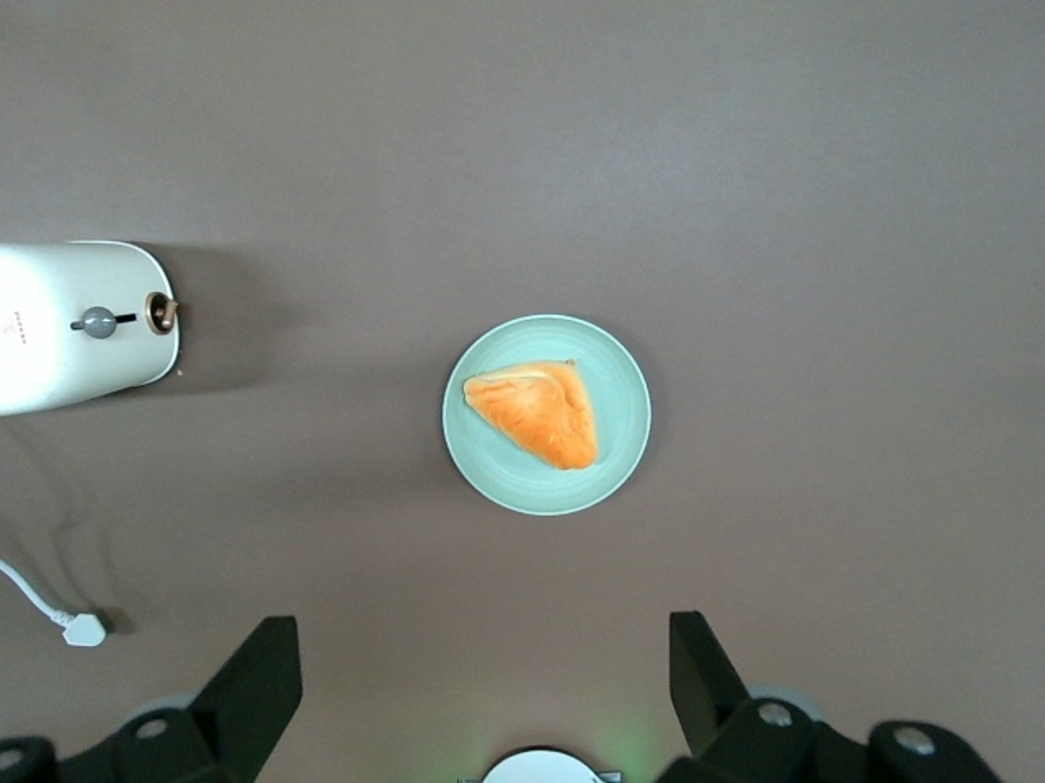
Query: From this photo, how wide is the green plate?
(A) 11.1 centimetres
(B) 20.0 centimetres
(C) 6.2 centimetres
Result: (B) 20.0 centimetres
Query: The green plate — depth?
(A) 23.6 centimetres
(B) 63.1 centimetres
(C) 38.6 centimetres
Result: (B) 63.1 centimetres
